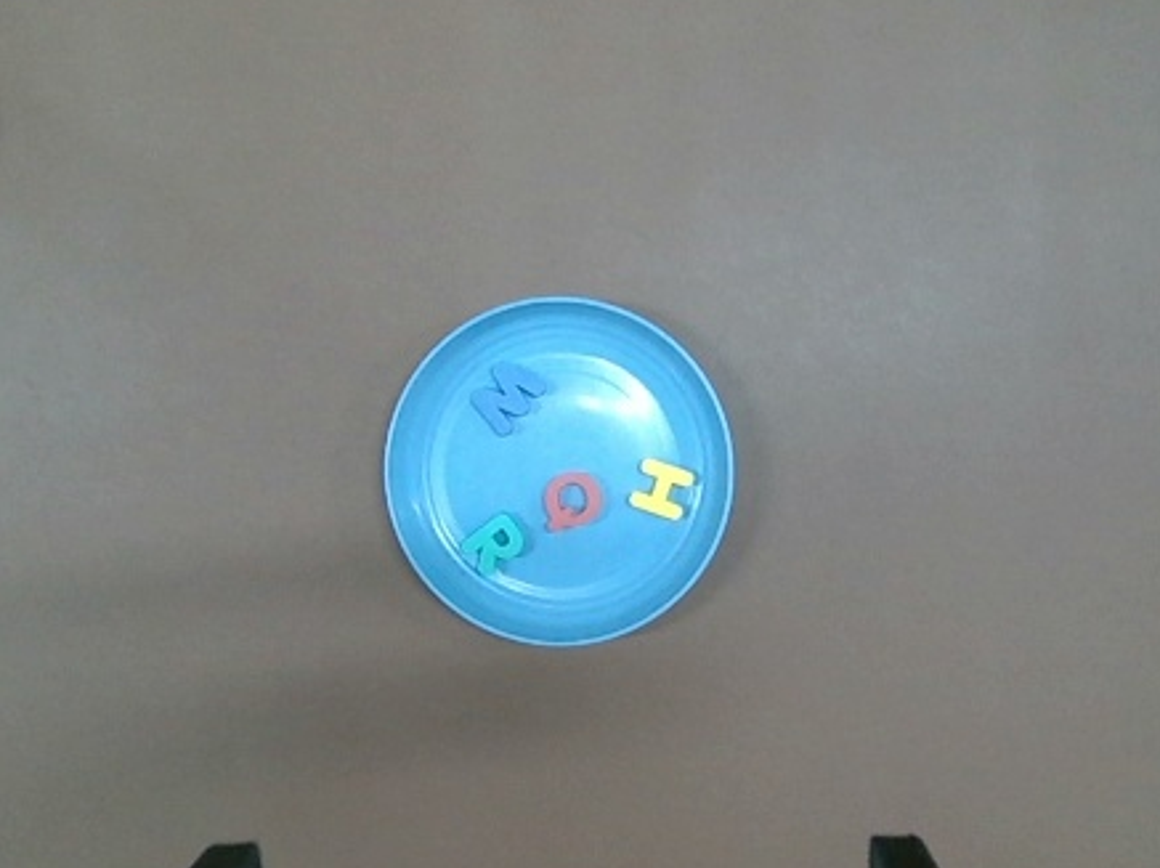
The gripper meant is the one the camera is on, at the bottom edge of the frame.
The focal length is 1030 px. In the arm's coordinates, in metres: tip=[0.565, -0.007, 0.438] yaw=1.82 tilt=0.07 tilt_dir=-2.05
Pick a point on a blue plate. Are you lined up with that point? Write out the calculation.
Blue plate: at (558, 455)
Where the gripper would land: (651, 530)
Offset right in the image ≈ -0.054 m
Offset up in the image ≈ 0.045 m
Image right, in the arm's axes = (cos(yaw), sin(yaw)) = (cos(1.82), sin(1.82)) = (-0.247, 0.969)
Image up, in the arm's axes = (-sin(yaw), cos(yaw)) = (-0.969, -0.247)
Move = offset right * image right + offset up * image up = -0.054 * (-0.247, 0.969) + 0.045 * (-0.969, -0.247) = (-0.030, -0.063) m
Target = tip + move = (0.565, -0.007) + (-0.030, -0.063) = (0.535, -0.070) m
Length of the move = sqrt((-0.030)^2 + (-0.063)^2) = 0.070 m
Lined up (within 0.02 m)? 0.070 >= 0.02, so no
